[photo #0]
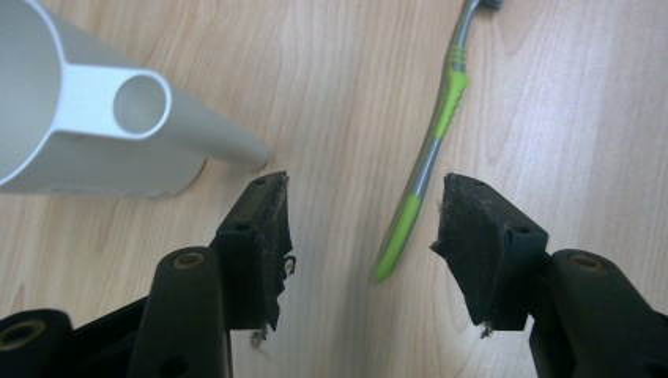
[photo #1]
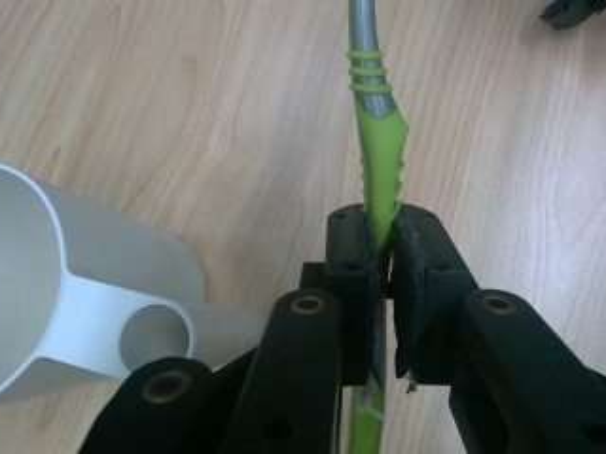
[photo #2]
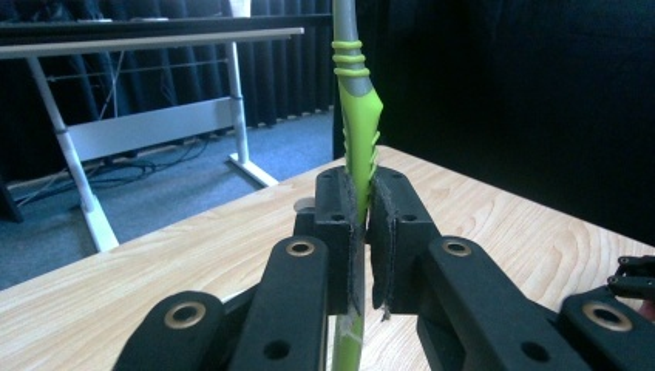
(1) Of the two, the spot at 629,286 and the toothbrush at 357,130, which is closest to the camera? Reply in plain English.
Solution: Measured from the camera, the closer of the spot at 629,286 and the toothbrush at 357,130 is the toothbrush at 357,130.
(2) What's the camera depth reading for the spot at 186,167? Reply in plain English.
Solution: Measured from the camera, the spot at 186,167 is 1.82 metres away.
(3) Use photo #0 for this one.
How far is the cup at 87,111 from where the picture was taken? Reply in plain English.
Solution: Measured from the camera, the cup at 87,111 is 0.11 metres away.
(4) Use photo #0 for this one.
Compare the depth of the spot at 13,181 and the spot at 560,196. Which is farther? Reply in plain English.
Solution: For the spot at 13,181 versus the spot at 560,196, the deeper object is the spot at 560,196.
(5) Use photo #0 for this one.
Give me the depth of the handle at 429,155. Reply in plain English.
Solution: The camera is separated from the handle at 429,155 by 0.18 metres.
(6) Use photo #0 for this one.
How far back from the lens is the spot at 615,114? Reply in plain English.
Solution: As far as I can tell, the spot at 615,114 is 0.17 metres from the camera.
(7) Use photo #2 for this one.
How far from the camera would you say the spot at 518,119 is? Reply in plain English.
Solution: Looking through the camera, the spot at 518,119 is about 1.04 metres away.
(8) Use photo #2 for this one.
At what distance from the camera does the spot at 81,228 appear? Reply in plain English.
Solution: The distance between the camera and the spot at 81,228 comes out to 1.39 metres.
